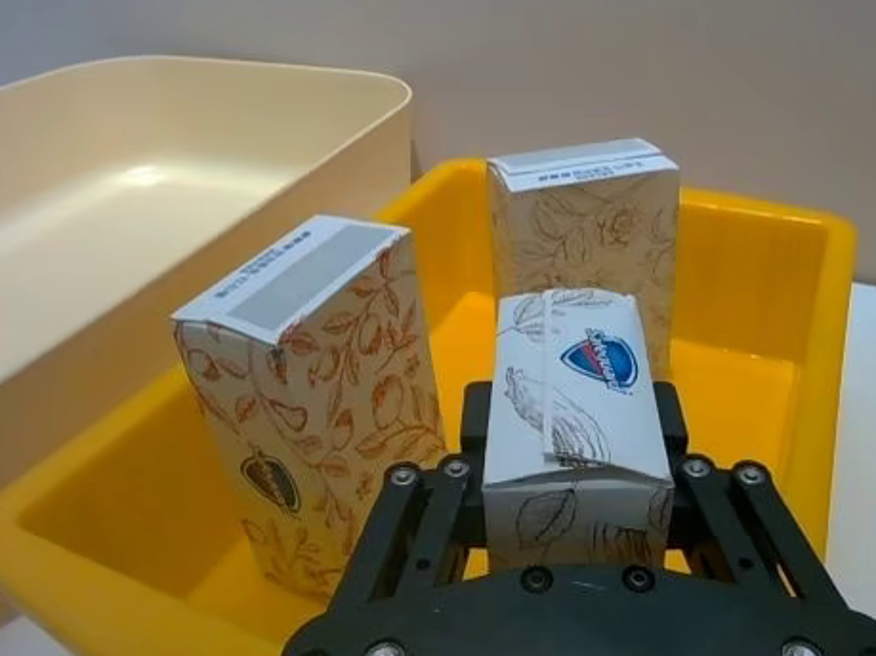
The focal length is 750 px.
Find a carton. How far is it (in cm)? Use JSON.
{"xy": [304, 348], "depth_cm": 18.0}
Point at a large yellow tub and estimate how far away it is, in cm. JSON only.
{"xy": [117, 546], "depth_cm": 19.5}
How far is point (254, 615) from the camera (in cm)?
22.4
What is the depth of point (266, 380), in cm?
17.8
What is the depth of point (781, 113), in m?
0.36
